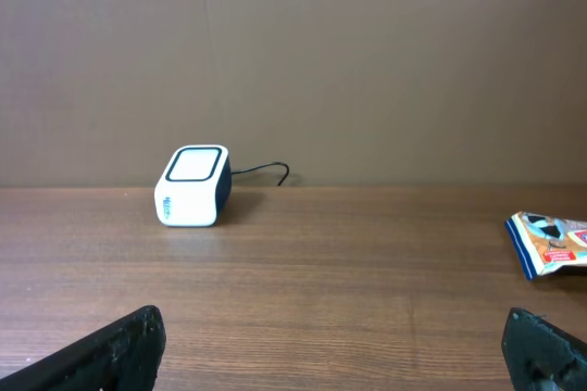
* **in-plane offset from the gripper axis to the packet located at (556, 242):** right: 25 centimetres, down: 15 centimetres
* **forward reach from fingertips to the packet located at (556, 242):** 27 centimetres
